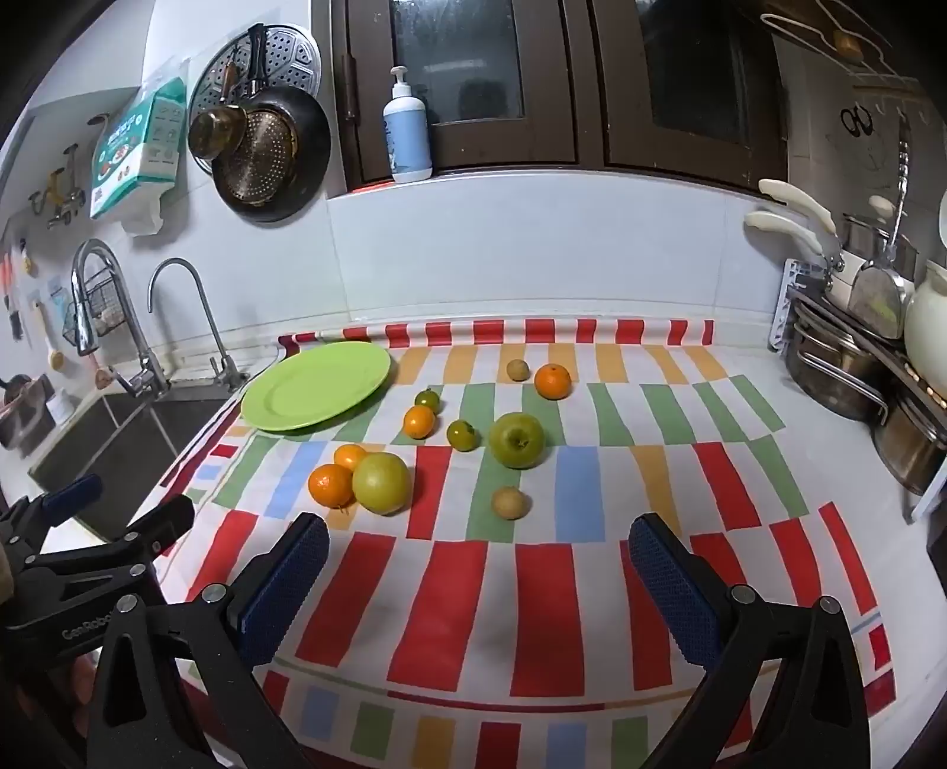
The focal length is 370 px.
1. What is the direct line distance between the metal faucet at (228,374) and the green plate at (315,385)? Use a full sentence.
The direct distance between the metal faucet at (228,374) and the green plate at (315,385) works out to 8.3 inches.
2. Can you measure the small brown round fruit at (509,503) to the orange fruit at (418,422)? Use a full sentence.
The 3D distance between the small brown round fruit at (509,503) and the orange fruit at (418,422) comes to 5.3 inches.
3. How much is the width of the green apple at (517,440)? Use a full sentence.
The true width of the green apple at (517,440) is 1.9 inches.
